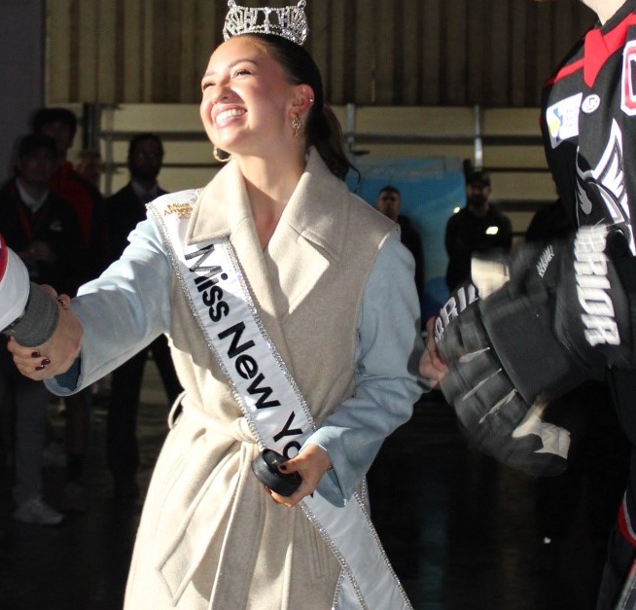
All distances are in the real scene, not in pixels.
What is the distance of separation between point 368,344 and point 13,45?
7.57 m

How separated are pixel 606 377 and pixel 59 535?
164 inches

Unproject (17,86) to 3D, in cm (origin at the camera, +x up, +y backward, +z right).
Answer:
(147, -938, -202)

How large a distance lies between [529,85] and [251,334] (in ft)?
36.0

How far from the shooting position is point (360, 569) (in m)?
2.26

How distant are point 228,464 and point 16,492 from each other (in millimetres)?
4093

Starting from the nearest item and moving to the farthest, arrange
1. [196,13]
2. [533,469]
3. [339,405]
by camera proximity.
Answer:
[533,469]
[339,405]
[196,13]

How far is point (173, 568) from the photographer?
2.23 m

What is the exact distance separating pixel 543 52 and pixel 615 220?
1121cm

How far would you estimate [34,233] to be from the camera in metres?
5.87

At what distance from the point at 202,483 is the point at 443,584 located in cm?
315

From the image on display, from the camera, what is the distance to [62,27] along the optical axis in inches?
511

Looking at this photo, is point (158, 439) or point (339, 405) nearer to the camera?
point (339, 405)

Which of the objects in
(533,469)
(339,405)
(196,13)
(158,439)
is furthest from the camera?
(196,13)

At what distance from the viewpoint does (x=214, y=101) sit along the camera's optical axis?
7.77 ft

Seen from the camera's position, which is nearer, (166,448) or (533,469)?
(533,469)

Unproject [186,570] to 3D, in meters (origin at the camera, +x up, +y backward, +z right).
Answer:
(-0.42, -2.21, -0.21)

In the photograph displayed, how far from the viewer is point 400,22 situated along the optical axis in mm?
12931

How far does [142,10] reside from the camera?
42.1ft

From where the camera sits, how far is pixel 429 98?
13078 mm

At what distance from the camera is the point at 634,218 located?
1794 millimetres

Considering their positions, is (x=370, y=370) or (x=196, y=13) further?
(x=196, y=13)

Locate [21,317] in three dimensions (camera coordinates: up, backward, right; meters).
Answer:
(-0.02, -1.97, -0.42)
